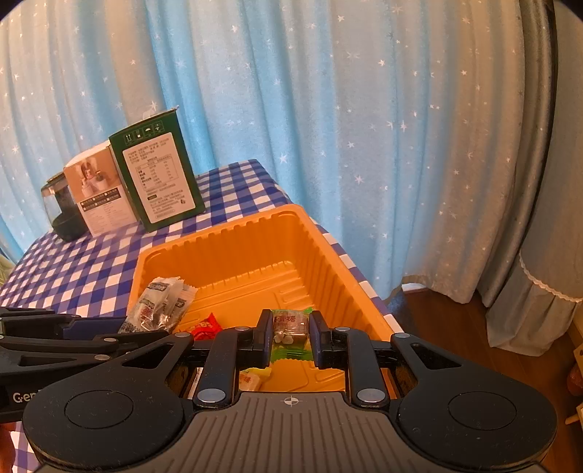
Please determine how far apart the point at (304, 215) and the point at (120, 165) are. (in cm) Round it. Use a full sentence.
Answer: The real-world distance between the point at (304, 215) and the point at (120, 165) is approximately 33 centimeters.
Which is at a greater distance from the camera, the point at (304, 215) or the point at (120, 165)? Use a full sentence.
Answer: Looking at the point at (304, 215) and the point at (120, 165), the one further back is the point at (120, 165).
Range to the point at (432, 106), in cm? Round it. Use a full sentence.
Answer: The point at (432, 106) is at a depth of 66 centimeters.
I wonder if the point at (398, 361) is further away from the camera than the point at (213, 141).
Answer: no
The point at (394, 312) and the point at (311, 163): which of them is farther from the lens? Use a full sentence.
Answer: For the point at (394, 312) versus the point at (311, 163), the deeper object is the point at (394, 312).
